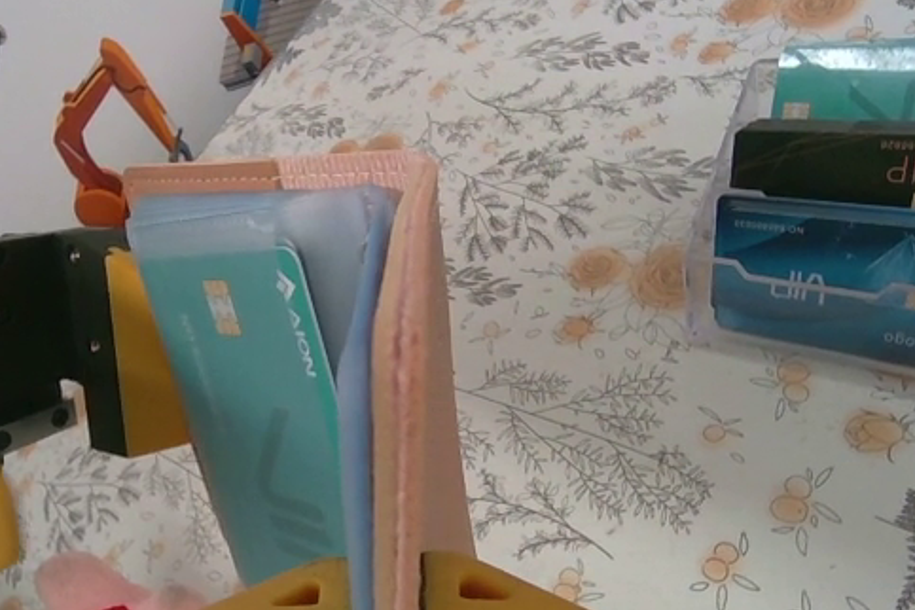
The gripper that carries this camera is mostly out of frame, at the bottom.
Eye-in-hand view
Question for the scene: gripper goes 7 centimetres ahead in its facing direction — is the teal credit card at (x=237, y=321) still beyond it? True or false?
False.
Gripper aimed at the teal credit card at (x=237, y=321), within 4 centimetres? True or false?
True.
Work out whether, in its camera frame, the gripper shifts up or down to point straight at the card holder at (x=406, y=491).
Shift up, then it points at the card holder at (x=406, y=491).
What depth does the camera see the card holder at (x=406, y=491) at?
Roughly 7.1 centimetres.
